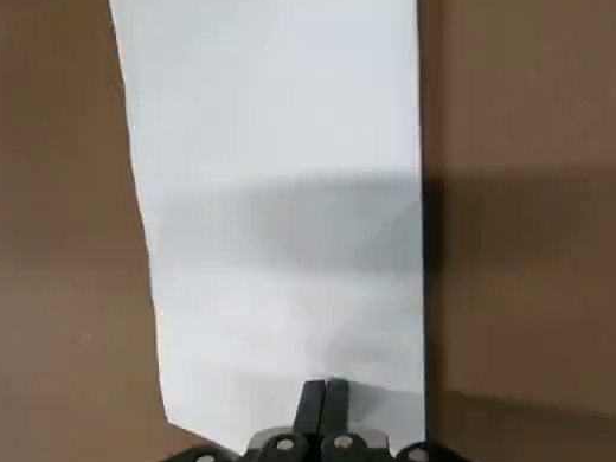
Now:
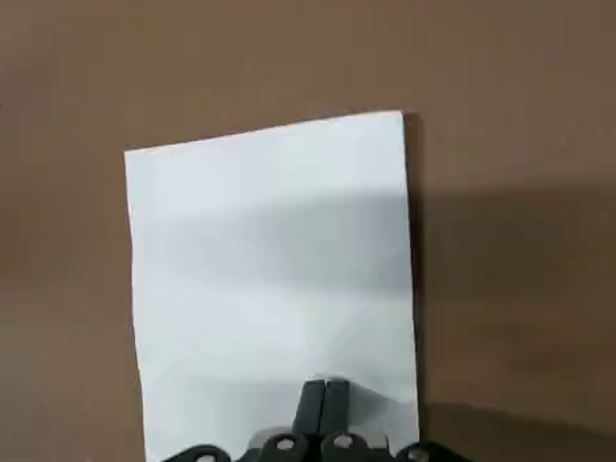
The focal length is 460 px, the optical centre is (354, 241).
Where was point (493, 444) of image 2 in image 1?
[511, 219]
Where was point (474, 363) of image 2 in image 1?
[493, 136]
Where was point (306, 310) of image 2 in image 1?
[317, 118]
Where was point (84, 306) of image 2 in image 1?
[80, 170]
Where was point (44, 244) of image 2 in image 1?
[35, 112]
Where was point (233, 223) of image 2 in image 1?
[240, 39]
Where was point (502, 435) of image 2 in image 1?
[521, 207]
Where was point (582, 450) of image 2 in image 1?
[603, 205]
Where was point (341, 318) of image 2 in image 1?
[354, 117]
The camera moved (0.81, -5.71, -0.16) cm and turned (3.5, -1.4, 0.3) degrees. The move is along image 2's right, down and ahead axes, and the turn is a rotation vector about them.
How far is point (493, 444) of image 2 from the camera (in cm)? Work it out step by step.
In image 1: (511, 219)
Lens distortion: small
Without the rotation = (511, 219) rotated by (-3.5, 1.4, -0.3) degrees = (523, 246)
Disparity in y = 246 − 444 = -198 px
Pixels from centre = 246 − 241 = 5 px
Depth = (focal length × move down − pixels from centre × move ahead) ÷ disparity = (460 × (-5.71) − 5 × (-0.16)) ÷ (-198) = (-2626.6 − (-0.8)) ÷ (-198) = -2625.8 ÷ (-198) = 13.3 cm
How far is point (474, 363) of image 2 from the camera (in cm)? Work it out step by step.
In image 1: (493, 136)
Lens distortion: small
Without the rotation = (493, 136) rotated by (-3.5, 1.4, -0.3) degrees = (503, 164)
Disparity in y = 164 − 363 = -199 px
Pixels from centre = 164 − 241 = -77 px
Depth = (focal length × move down − pixels from centre × move ahead) ÷ disparity = (460 × (-5.71) − (-77) × (-0.16)) ÷ (-199) = (-2626.6 − 12.32) ÷ (-199) = -2638.92 ÷ (-199) = 13.3 cm
